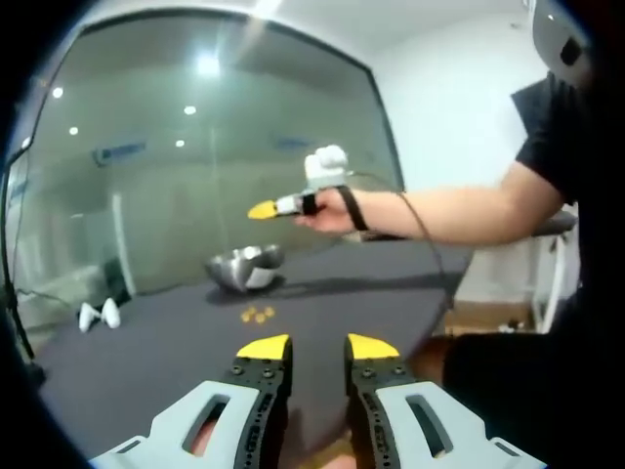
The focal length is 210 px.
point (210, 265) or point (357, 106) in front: point (210, 265)
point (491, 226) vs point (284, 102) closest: point (491, 226)
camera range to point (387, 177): 146.5cm
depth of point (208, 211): 70.3cm
